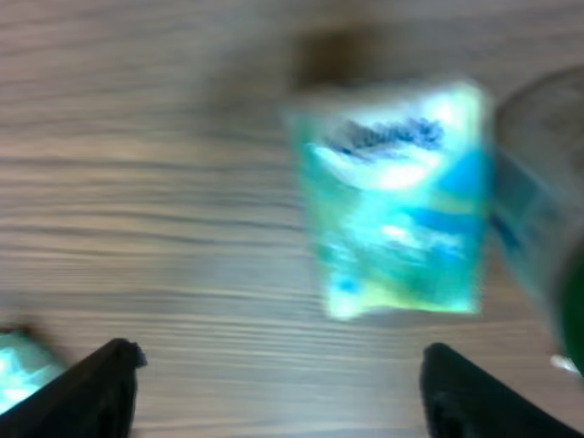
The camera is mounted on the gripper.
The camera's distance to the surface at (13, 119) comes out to 5.5 inches.
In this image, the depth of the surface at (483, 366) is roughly 7.3 inches.
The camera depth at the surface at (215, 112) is 5.2 inches.
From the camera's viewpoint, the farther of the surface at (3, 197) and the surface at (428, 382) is the surface at (3, 197).
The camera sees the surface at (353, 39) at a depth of 4.7 inches.
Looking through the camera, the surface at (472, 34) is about 4.6 inches away.
